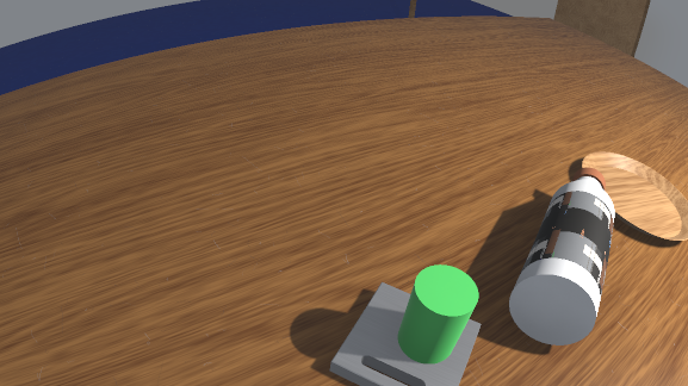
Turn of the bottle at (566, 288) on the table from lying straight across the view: 55 degrees
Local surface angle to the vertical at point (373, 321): 90 degrees
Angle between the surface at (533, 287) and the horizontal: 90 degrees
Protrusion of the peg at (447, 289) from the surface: 4.1 centimeters
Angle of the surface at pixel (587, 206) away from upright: 84 degrees
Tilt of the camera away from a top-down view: 53 degrees
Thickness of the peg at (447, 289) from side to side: 3.1 centimeters
